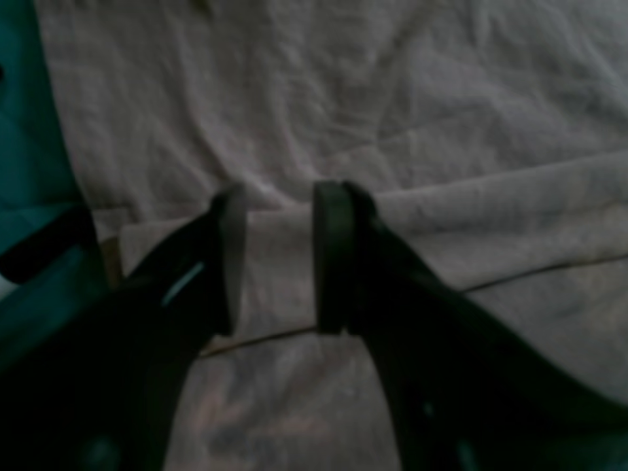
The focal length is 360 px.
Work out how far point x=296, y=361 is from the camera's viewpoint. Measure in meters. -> about 0.170 meters
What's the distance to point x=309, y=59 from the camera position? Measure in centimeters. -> about 18.1 centimeters
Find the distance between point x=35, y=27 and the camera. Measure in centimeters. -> about 16.4 centimeters
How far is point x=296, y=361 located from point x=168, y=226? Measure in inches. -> about 3.5 inches
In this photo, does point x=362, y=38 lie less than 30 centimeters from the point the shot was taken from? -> yes
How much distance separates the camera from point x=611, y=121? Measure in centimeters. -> about 20.1 centimeters
